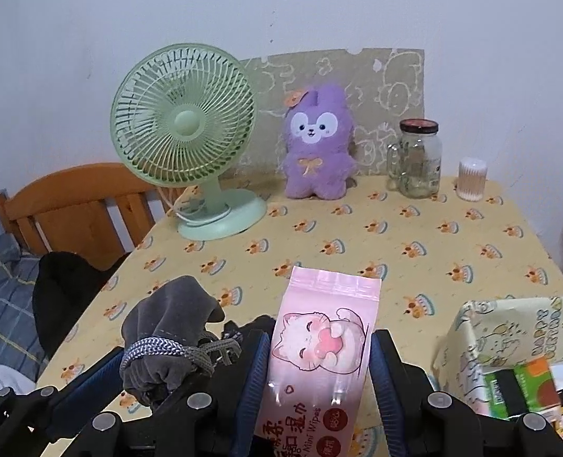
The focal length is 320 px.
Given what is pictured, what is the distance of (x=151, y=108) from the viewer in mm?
397

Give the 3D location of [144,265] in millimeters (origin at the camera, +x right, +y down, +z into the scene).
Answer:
(-233, 58, 508)

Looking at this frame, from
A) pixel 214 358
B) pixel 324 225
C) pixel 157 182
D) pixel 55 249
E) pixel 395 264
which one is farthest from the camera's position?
pixel 55 249

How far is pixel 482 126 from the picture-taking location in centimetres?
56.9

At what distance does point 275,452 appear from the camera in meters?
0.096

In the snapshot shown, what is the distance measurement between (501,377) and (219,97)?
458mm

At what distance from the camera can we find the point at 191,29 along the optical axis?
0.584 metres

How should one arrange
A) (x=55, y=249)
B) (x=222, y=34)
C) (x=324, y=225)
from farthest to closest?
(x=55, y=249), (x=222, y=34), (x=324, y=225)

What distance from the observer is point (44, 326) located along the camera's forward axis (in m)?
0.659

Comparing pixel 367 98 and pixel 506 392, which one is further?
pixel 367 98

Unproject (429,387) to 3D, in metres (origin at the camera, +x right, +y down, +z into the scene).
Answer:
(0.042, 0.045, 0.077)

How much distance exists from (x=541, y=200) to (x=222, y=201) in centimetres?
74.4

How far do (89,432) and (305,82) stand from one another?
0.662m

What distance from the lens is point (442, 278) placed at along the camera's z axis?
369 millimetres

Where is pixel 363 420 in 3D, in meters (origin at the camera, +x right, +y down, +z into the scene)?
(0.067, 0.164, 0.234)

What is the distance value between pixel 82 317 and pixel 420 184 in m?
0.616

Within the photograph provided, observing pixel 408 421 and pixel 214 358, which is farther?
pixel 214 358

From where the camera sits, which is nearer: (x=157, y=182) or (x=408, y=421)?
(x=408, y=421)

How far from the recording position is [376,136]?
0.641m

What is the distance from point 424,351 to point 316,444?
23.4cm

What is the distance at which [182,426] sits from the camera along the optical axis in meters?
0.065

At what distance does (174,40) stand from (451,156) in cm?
66.1

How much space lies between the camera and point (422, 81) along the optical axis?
0.558 metres
